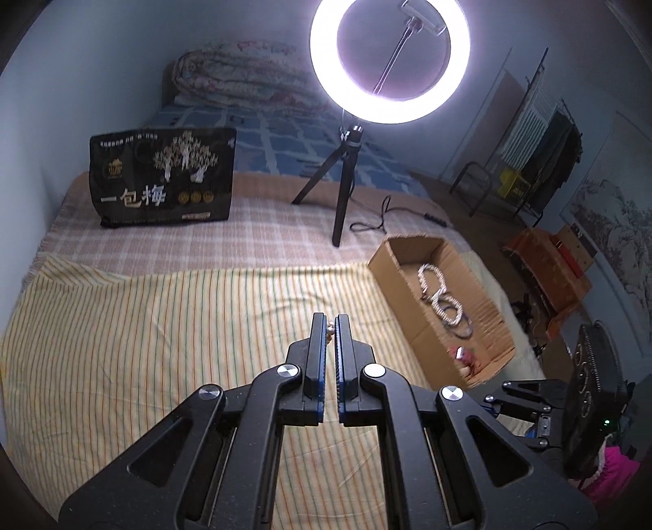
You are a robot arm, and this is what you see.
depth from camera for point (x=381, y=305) 36.8 centimetres
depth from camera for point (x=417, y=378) 29.5 centimetres
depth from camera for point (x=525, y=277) 137.9 centimetres
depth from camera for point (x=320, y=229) 45.5 centimetres
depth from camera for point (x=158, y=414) 16.8 centimetres
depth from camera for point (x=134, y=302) 23.4 centimetres
